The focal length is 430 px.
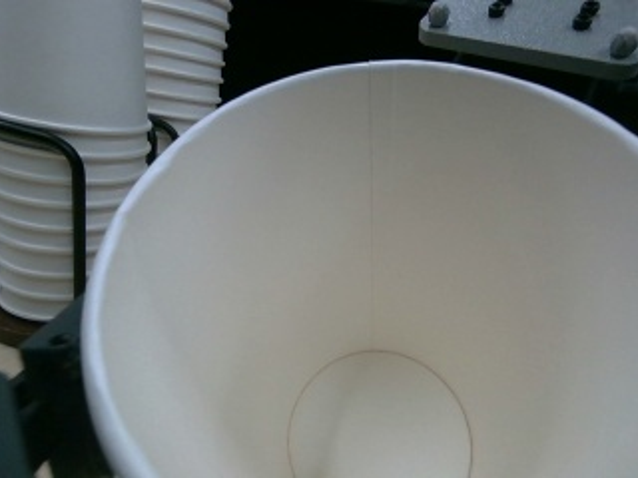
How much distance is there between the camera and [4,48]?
0.218m

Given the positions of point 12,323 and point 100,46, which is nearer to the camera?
point 100,46

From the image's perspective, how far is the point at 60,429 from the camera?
0.066 metres

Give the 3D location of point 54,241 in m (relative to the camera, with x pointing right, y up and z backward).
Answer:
(-0.148, -0.002, -0.244)

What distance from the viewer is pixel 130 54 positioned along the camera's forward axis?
0.793 ft

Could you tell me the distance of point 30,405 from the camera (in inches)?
2.50

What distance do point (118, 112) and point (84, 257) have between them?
0.278 ft

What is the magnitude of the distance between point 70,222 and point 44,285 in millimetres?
44

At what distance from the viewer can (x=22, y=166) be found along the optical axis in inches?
9.04

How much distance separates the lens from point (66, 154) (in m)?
0.224

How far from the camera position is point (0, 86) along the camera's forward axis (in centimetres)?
22.3

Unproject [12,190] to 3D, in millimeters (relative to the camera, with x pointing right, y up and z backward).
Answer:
(-165, 26, -235)

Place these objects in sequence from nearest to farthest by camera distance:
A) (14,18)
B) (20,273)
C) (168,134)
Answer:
(14,18), (20,273), (168,134)

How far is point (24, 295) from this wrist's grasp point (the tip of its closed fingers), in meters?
0.233

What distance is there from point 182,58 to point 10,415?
0.292m

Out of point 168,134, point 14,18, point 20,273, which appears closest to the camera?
point 14,18

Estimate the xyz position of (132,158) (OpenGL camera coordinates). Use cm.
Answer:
(-11.0, 4.7, -25.6)

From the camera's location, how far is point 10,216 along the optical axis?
241mm

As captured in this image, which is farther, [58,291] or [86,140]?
[58,291]

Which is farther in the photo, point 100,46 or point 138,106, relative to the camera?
point 138,106

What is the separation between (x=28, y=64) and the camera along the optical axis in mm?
218

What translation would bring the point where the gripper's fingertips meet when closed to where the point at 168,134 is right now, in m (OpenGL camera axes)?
(-0.120, 0.083, -0.199)

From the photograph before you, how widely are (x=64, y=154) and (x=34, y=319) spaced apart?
0.350ft

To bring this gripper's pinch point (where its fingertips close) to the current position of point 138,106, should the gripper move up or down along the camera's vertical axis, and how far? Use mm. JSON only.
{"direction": "up", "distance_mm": 86}

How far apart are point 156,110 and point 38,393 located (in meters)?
0.274
